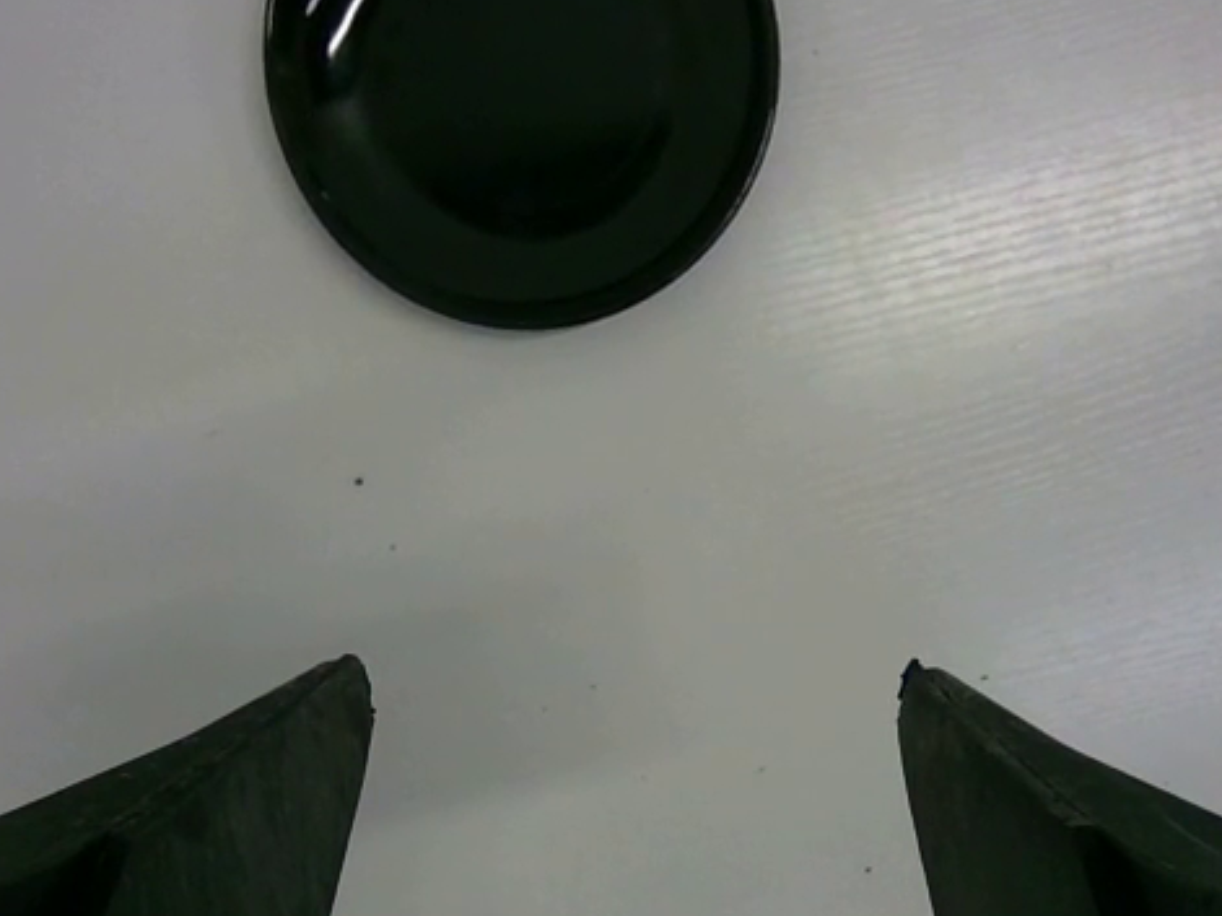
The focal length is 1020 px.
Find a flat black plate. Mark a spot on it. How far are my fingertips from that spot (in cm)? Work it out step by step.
Where the fingertips would meet: pixel (633, 688), depth ≈ 14.9 cm
Flat black plate: pixel (520, 120), depth ≈ 30.8 cm
Forward = object depth − fingertip depth = 30.8 − 14.9 = 15.9 cm
Right of the fingertips ≈ -4.2 cm
Down from the fingertips ≈ -15.2 cm
Distance = √(forward² + right² + down²) = √(15.9² + (-4.2)² + (-15.2)²) = 22.4 cm
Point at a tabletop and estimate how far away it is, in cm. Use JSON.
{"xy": [1085, 328], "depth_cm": 33.0}
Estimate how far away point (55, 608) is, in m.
0.342
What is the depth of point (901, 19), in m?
0.310
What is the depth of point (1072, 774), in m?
0.100
